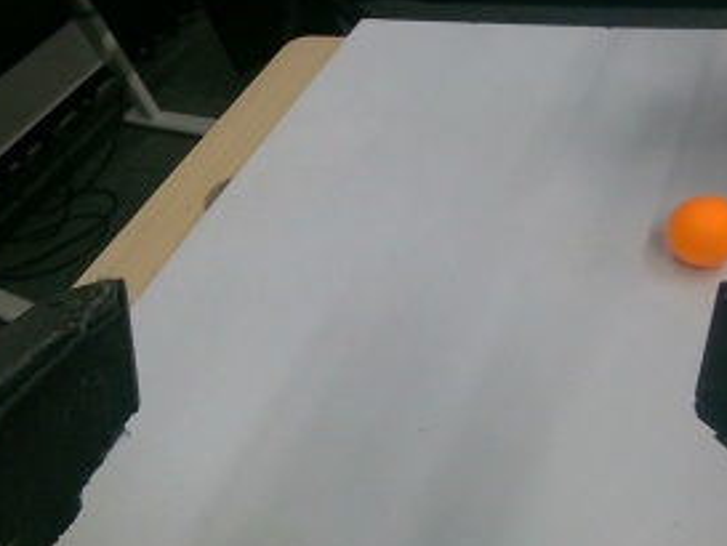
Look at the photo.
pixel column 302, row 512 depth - 31 cm
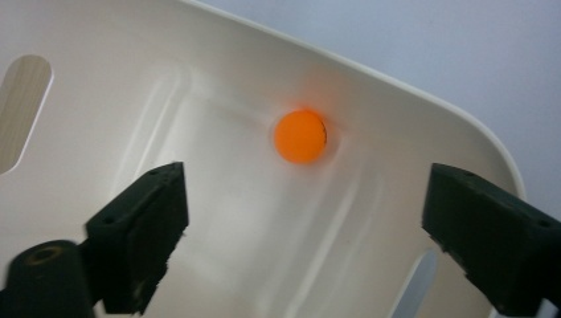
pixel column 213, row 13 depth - 11 cm
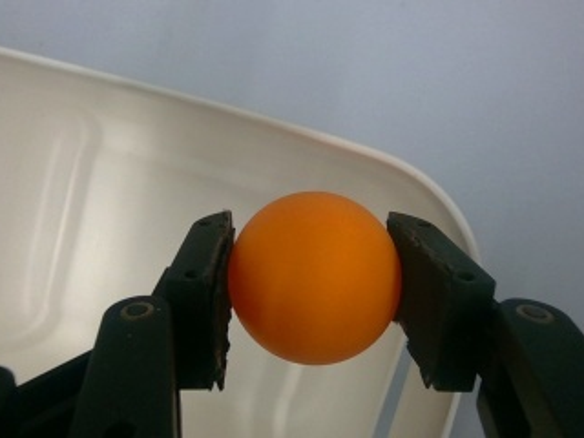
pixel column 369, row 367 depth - 25 cm
